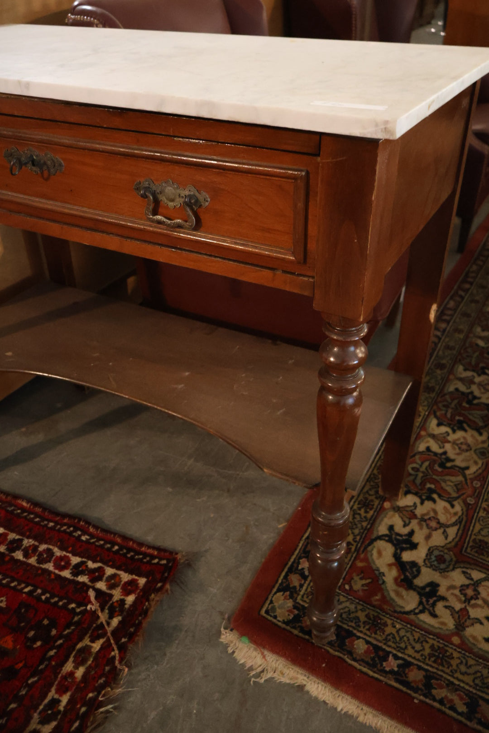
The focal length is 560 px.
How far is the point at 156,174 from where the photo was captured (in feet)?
2.28

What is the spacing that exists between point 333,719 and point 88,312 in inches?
37.0

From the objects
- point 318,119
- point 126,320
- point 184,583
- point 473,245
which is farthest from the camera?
point 473,245

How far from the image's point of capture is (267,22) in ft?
7.27

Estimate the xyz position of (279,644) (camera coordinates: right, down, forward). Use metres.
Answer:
(0.06, 0.47, 0.95)

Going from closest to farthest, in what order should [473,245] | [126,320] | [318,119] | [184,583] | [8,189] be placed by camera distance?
[318,119] → [8,189] → [184,583] → [126,320] → [473,245]

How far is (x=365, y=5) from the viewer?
2.61m

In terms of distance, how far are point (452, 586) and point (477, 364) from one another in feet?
2.74

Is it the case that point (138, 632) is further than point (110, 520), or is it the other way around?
point (110, 520)

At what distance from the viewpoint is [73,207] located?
81 centimetres

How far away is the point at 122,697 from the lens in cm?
88

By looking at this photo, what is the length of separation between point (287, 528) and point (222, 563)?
0.16 m

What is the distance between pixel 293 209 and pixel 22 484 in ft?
3.17

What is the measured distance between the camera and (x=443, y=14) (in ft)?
11.0

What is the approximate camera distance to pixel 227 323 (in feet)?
4.61

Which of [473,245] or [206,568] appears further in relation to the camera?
[473,245]

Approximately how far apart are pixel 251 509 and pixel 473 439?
1.98 ft

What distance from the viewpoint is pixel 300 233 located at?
2.06 ft

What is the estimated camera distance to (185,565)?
42.4 inches

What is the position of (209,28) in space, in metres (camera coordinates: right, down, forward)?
(-0.10, -0.96, 1.59)

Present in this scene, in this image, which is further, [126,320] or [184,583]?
[126,320]

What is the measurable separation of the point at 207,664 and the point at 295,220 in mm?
732

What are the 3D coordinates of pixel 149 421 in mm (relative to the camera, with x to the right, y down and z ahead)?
(-248, 142, 1457)
